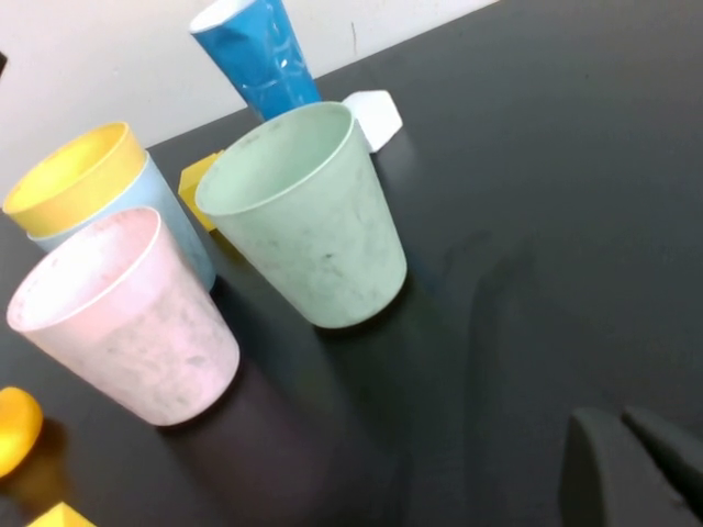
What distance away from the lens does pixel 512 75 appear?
0.409m

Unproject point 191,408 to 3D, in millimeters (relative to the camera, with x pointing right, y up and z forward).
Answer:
(-69, -63, 302)

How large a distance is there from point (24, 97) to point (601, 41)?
0.551m

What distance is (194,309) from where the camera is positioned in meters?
0.290

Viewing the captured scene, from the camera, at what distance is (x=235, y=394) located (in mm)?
306

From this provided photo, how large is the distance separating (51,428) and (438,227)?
22.9cm

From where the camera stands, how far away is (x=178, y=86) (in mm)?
641

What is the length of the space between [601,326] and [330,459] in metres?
0.113

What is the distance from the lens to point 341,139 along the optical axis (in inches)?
11.42

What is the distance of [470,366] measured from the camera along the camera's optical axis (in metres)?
0.257

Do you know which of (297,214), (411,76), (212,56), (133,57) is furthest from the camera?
(133,57)

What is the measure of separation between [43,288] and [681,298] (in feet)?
0.867

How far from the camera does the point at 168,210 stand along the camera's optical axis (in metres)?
0.374

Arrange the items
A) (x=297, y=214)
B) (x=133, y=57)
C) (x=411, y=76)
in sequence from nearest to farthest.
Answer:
(x=297, y=214) < (x=411, y=76) < (x=133, y=57)

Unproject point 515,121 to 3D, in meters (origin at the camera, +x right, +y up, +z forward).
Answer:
(0.096, 0.083, 0.369)

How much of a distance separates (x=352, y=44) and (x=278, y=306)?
30.6 centimetres

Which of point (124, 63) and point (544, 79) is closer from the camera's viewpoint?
point (544, 79)

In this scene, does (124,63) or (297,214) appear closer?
(297,214)

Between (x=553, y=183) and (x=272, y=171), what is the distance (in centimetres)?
13.3

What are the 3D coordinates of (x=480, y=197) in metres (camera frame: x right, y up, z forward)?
(0.069, 0.037, 0.333)

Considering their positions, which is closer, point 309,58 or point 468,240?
point 468,240

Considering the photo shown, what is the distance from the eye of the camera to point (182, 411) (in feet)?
0.990

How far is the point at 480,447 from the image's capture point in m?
0.229
